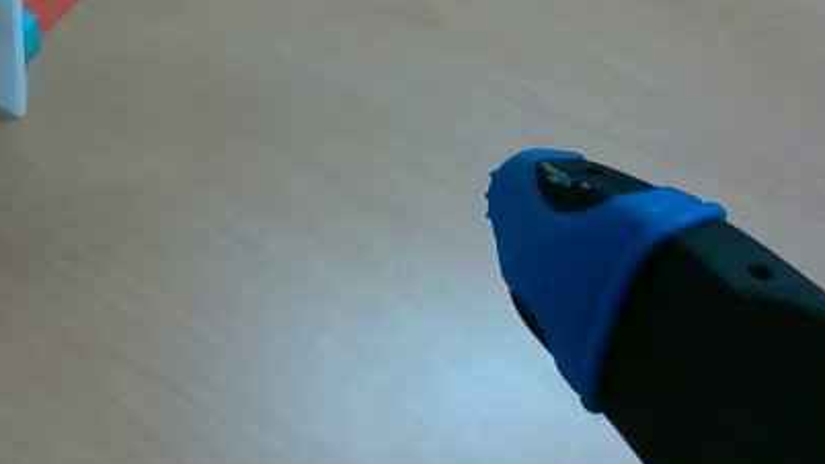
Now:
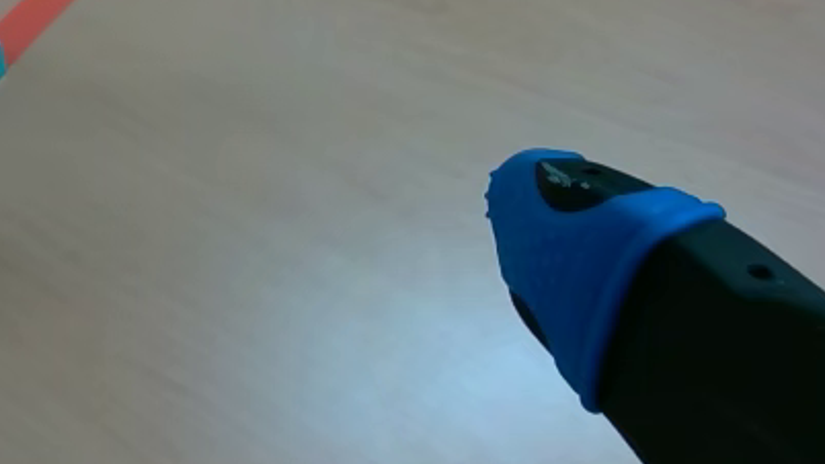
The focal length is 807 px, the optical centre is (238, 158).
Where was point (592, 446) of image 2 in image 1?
[574, 456]
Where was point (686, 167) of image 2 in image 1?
[675, 186]
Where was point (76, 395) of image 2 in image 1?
[70, 390]
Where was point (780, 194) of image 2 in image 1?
[766, 215]
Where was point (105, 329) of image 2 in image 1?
[100, 326]
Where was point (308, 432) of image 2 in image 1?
[297, 433]
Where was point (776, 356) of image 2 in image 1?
on the gripper
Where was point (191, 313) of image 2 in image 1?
[185, 313]
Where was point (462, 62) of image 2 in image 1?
[459, 76]
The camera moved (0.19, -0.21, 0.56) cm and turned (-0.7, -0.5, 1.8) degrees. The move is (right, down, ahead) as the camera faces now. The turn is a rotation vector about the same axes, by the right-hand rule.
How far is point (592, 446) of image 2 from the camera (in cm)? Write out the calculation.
Match in image 1: (574, 456)
Lens distortion: small
Corrected for the turn = (574, 456) rotated by (0.7, 0.5, -1.8) degrees = (590, 435)
Disparity in y = 435 - 446 = -11 px
Pixels from centre = 435 - 158 = 277 px
Depth = (focal length · move down - pixels from centre · move ahead) / disparity = (807 · (-0.21) - 277 · 0.56) / (-11) = (-169.47 - 155.12) / (-11) = -324.59 / (-11) = 29.5 cm
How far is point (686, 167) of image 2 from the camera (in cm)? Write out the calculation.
Match in image 1: (675, 186)
Lens distortion: small
Corrected for the turn = (675, 186) rotated by (0.7, 0.5, -1.8) degrees = (685, 162)
Disparity in y = 162 - 167 = -5 px, too small to triangulate
Estimated depth ≈ 37.2 cm
